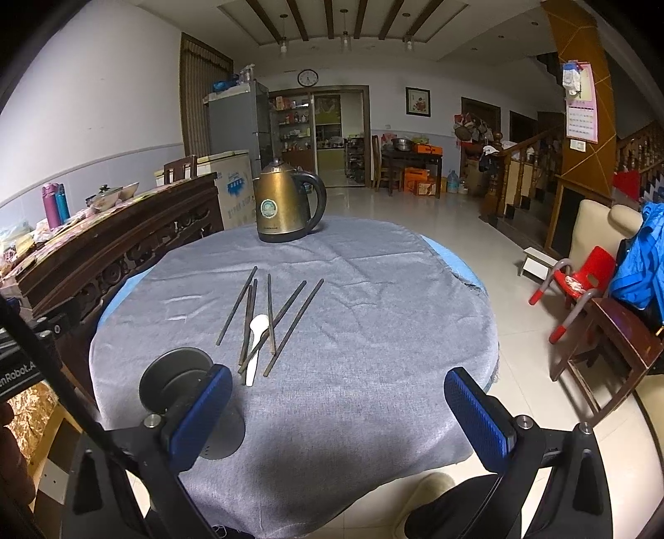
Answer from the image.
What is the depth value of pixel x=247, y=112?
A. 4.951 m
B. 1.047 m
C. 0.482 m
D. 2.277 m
D.
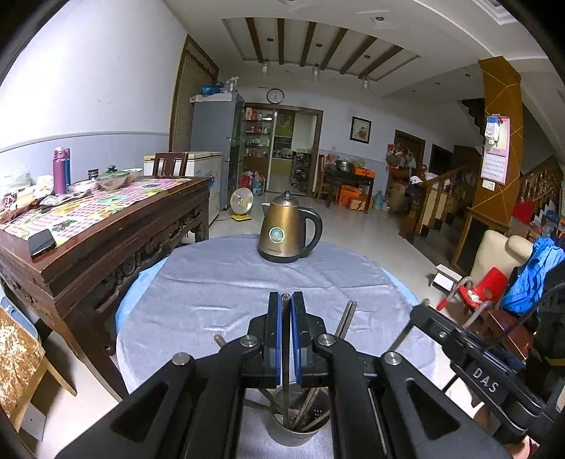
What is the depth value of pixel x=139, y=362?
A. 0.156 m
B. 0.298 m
B.
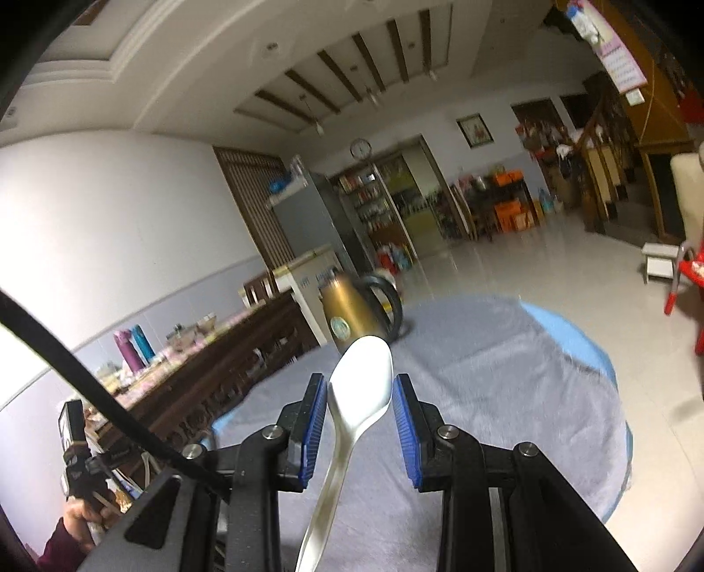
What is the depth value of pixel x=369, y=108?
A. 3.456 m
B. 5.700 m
A.
